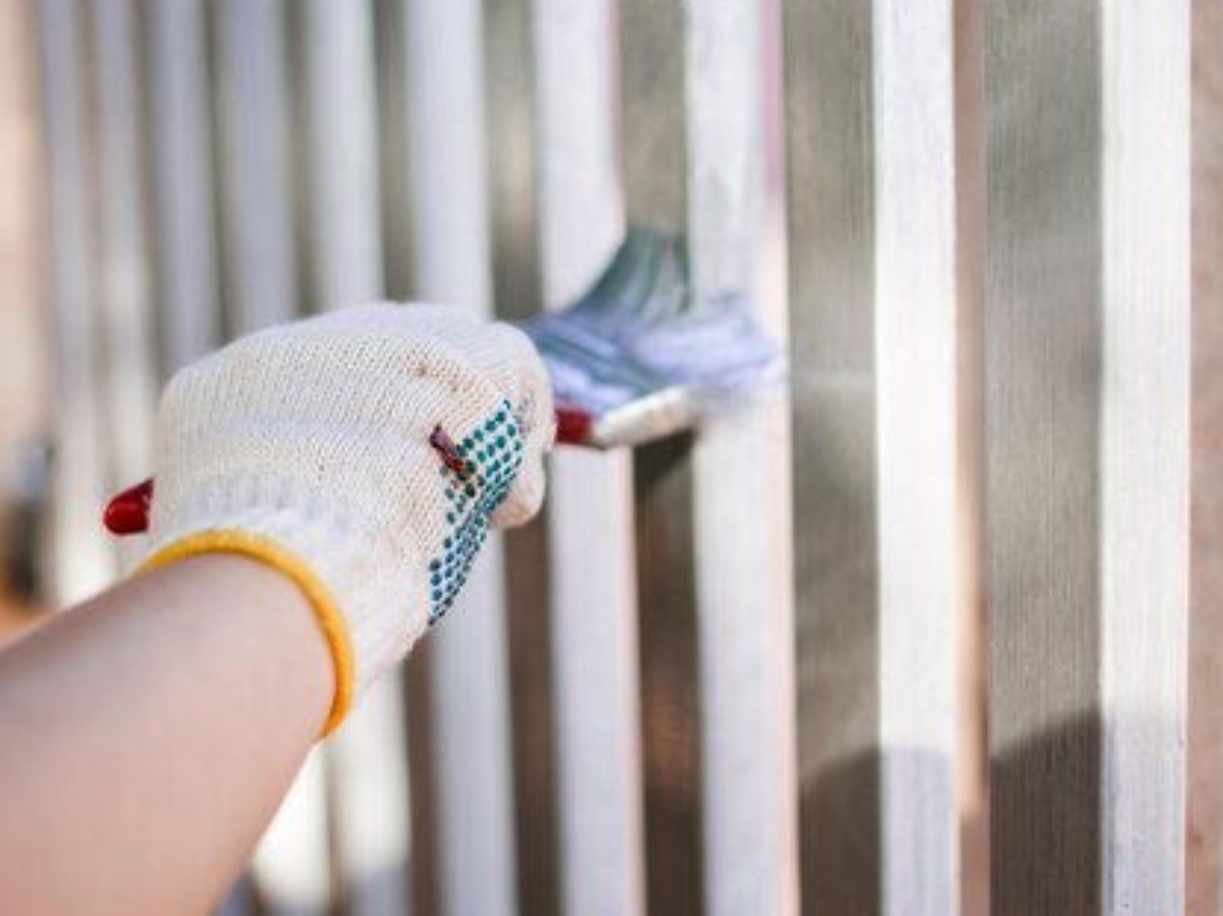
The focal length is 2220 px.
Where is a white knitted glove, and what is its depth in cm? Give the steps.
Location: (355, 466)
Endpoints: (151, 519), (552, 413)
Apparent size = sqrt((552 - 151)^2 + (519 - 413)^2) = 415 px
True size: about 10.1 cm
Distance from the camera = focal length * true size / apparent size = 2220 * 10.1 / 415 = 54.0 cm
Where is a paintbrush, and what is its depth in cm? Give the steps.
Location: (623, 357)
Endpoints: (104, 516), (752, 322)
Apparent size = sqrt((752 - 104)^2 + (516 - 322)^2) = 676 px
True size: about 20.1 cm
Distance from the camera = focal length * true size / apparent size = 2220 * 20.1 / 676 = 66.0 cm
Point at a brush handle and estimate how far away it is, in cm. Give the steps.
Location: (137, 496)
Endpoints: (101, 513), (590, 419)
Apparent size = sqrt((590 - 101)^2 + (513 - 419)^2) = 498 px
True size: about 12.7 cm
Distance from the camera = focal length * true size / apparent size = 2220 * 12.7 / 498 = 56.6 cm
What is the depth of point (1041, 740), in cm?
58.0
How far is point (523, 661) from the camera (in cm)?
76.2
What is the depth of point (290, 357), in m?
0.550
